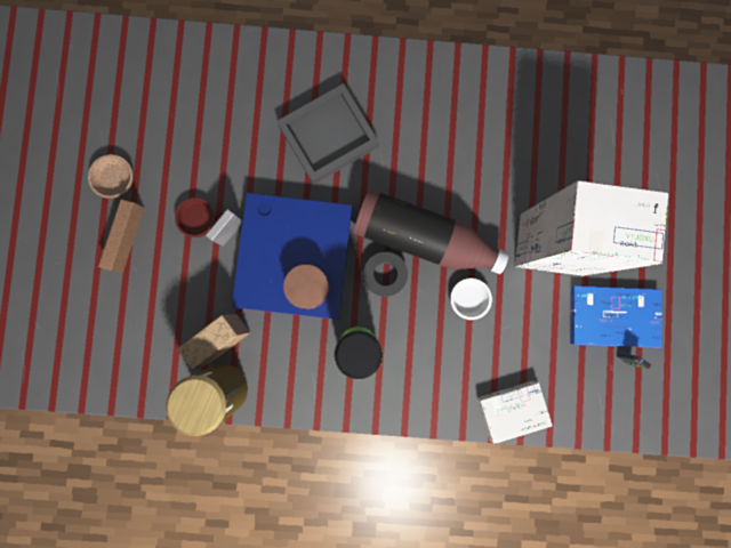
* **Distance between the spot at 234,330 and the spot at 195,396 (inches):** 3.6 inches
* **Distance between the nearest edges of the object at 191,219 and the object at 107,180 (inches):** 2.7 inches
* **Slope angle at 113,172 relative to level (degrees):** 0°
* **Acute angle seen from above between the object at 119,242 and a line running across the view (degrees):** 74°
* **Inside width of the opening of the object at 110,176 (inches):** 2.1 inches
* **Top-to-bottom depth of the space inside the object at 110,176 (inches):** 0.5 inches
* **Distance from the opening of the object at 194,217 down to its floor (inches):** 0.5 inches
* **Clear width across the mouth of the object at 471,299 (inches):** 1.9 inches
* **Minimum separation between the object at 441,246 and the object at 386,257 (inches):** 0.3 inches
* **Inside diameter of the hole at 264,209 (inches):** 0.7 inches
